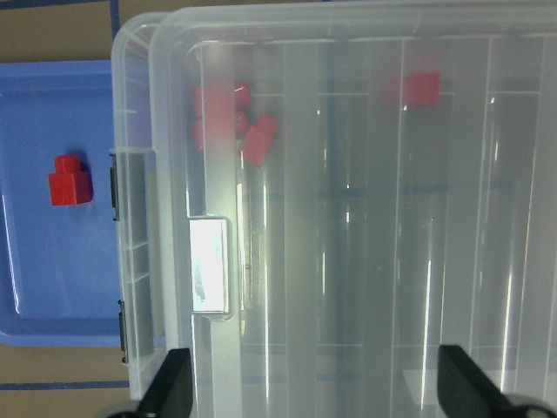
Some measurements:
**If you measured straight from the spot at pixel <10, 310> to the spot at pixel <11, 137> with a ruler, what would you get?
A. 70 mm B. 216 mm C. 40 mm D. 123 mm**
B

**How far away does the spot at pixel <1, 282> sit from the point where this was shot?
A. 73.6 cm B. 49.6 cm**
B

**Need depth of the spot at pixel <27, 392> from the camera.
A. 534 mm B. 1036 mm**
A

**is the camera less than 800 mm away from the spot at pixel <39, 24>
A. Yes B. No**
A

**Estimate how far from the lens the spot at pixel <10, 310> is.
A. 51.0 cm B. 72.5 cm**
A

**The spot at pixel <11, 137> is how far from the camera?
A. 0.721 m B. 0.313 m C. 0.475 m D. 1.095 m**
C

